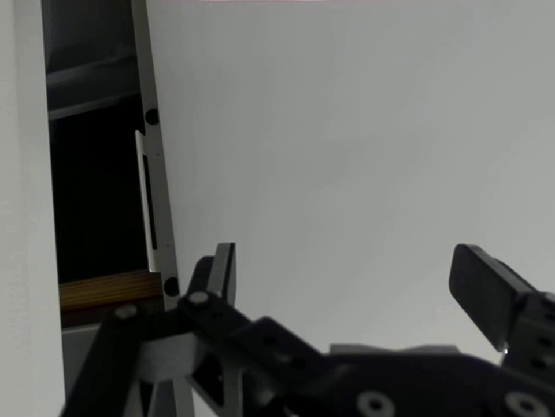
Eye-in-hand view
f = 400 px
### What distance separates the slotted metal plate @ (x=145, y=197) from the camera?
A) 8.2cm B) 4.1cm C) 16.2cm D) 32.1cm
D)

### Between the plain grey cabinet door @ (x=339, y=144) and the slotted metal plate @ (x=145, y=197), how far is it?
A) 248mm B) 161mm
B)

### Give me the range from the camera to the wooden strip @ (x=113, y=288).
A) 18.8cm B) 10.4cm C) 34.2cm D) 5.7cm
C)

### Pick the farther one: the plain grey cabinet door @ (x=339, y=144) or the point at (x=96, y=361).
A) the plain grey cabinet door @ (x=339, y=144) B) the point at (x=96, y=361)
A)

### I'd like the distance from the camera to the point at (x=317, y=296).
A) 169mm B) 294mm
B)

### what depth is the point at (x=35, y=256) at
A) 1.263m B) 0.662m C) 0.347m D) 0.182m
D)

